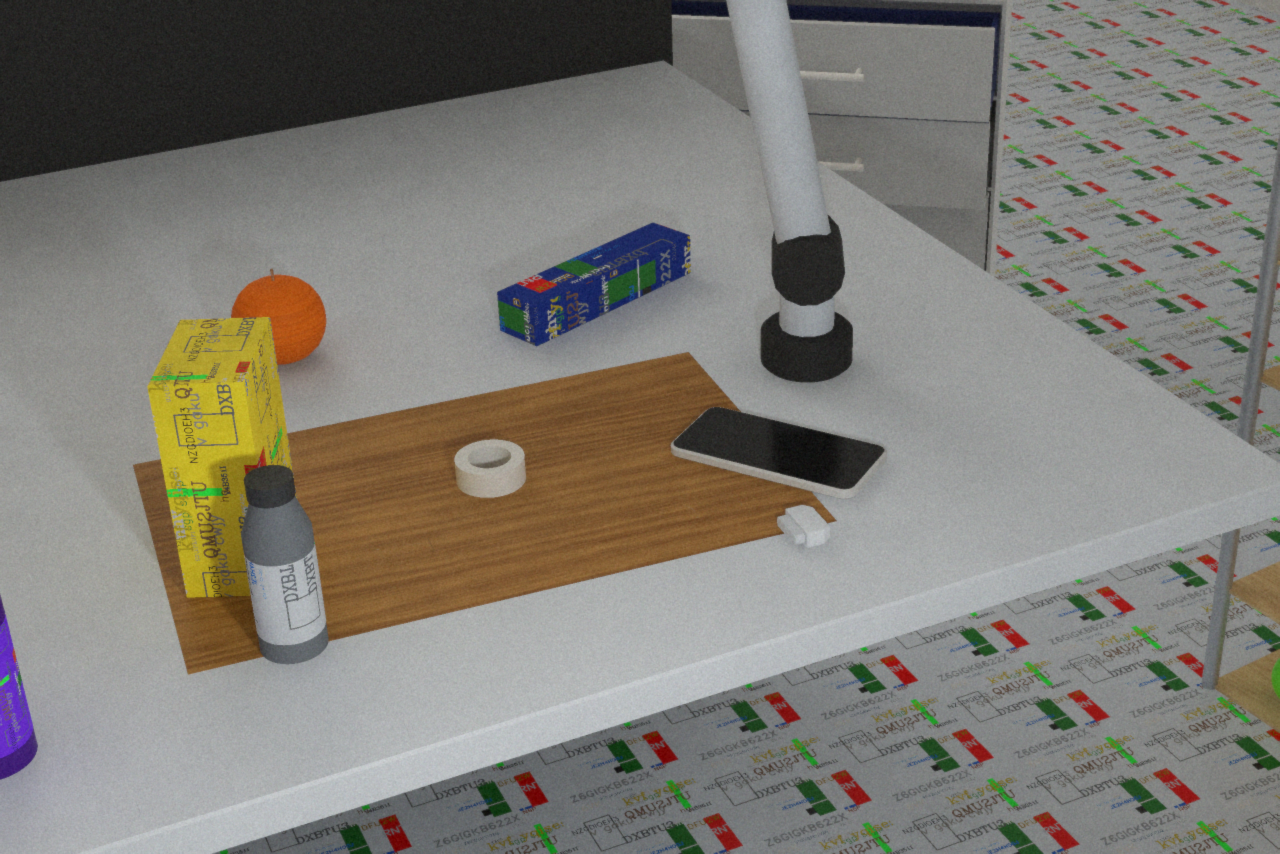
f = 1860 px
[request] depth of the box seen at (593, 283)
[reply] That's 5.2 ft.
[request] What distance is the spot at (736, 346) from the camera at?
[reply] Approximately 5.1 ft.
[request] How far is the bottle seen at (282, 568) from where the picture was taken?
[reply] It's about 3.8 ft away.
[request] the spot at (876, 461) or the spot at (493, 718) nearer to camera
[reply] It's the spot at (493, 718).
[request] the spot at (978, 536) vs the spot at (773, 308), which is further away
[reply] I think the spot at (773, 308).
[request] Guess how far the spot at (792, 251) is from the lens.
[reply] 4.7 ft from the camera.
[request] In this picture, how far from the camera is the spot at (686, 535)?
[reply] 4.3 ft, roughly.
